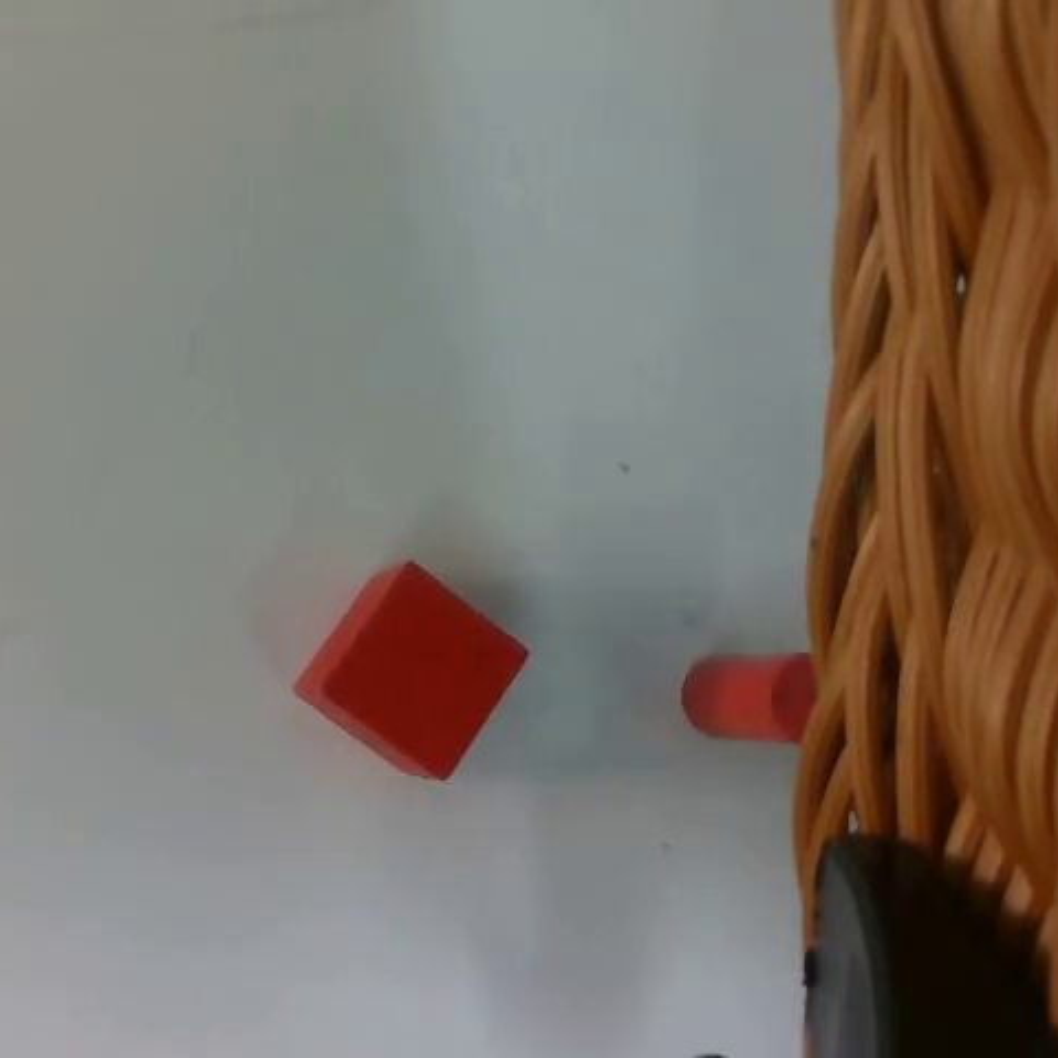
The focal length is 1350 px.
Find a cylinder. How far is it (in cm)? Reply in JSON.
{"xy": [750, 697], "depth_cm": 43.2}
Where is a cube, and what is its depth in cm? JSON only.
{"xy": [413, 668], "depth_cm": 39.8}
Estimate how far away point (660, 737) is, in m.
0.473
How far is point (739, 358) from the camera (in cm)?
49.8
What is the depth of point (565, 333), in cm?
48.0
